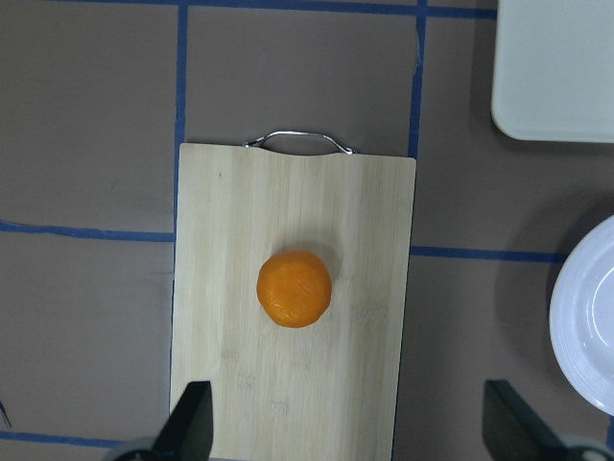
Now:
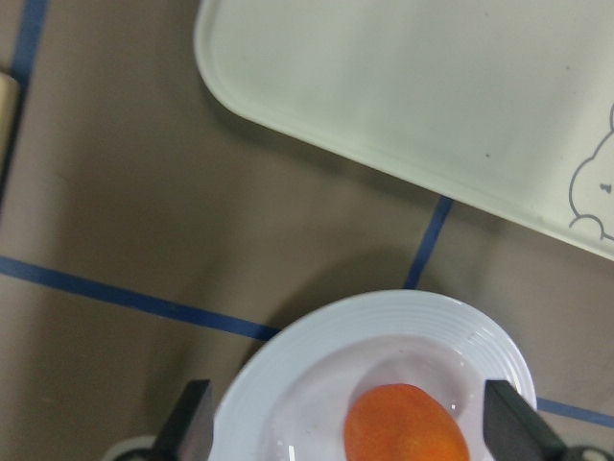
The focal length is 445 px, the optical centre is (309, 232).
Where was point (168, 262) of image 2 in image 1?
[496, 229]
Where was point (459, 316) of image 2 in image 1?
out of view
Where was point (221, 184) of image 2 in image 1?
[514, 179]
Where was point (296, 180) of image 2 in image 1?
[555, 165]
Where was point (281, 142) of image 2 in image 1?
[541, 147]
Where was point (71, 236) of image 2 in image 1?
[446, 226]
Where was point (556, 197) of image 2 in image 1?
out of view
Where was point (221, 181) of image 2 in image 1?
[514, 177]
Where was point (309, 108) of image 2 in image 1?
[552, 124]
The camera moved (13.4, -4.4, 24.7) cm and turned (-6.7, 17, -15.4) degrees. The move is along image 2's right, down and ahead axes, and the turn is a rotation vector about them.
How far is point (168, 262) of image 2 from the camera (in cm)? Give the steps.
In image 1: (496, 229)
Lens distortion: small
With the camera's turn undone = (496, 229) rotated by (6.7, -17, 15.4) degrees = (357, 209)
Parallax in x = 357 - 168 = 189 px
Pixels from centre = 357 - 309 = 48 px
Depth = (focal length × move right - pixels from centre × move ahead) / parallax = (445 × 13.4 - 48 × 24.7) / 189 = (5963 - 1185.6) / 189 = 4777.4 / 189 = 25.3 cm
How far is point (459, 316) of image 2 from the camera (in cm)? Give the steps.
In image 1: out of view, so can't triangulate
Depth ≈ 26.6 cm
